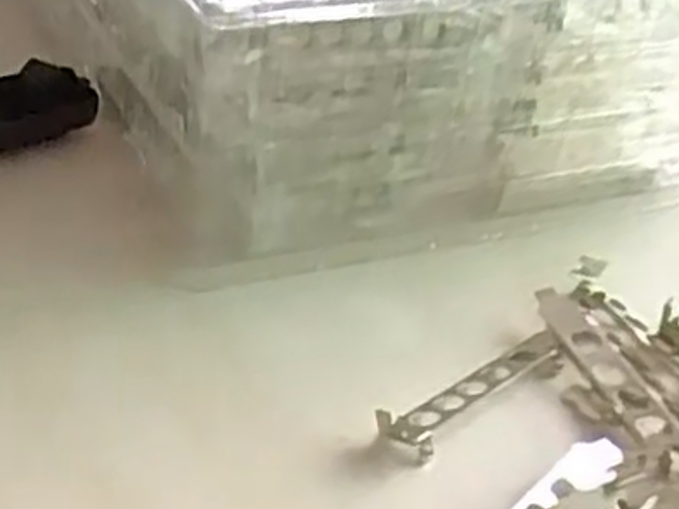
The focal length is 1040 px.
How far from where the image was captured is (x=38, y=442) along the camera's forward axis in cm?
45.1

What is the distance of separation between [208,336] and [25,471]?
4.12 inches

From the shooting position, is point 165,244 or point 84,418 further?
point 165,244

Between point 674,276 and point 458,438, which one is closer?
point 458,438

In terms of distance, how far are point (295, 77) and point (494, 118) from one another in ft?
0.394

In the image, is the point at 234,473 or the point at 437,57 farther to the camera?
the point at 437,57

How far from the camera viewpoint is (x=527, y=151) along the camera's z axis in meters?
0.572

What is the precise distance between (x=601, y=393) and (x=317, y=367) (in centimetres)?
12.0

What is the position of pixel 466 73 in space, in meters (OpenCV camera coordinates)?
(0.061, -0.088, 0.515)

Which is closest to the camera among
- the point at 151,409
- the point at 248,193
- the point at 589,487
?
the point at 589,487

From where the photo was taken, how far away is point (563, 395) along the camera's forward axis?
474mm

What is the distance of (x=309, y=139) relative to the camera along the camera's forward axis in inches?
19.53

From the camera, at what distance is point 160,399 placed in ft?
1.510

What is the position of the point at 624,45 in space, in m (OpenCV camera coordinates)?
(0.143, -0.107, 0.552)

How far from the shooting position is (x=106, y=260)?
540 mm

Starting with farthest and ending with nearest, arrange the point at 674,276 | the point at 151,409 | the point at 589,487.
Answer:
the point at 674,276, the point at 151,409, the point at 589,487

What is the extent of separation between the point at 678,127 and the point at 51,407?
0.367 meters

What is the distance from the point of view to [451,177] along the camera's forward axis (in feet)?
1.850

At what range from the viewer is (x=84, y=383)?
479mm

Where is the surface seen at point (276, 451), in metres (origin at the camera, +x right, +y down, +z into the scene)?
(-0.026, 0.079, 0.430)

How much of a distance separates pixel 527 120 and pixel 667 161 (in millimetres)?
98

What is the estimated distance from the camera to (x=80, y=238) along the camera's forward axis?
1.831 feet

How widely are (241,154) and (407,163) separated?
0.094 meters
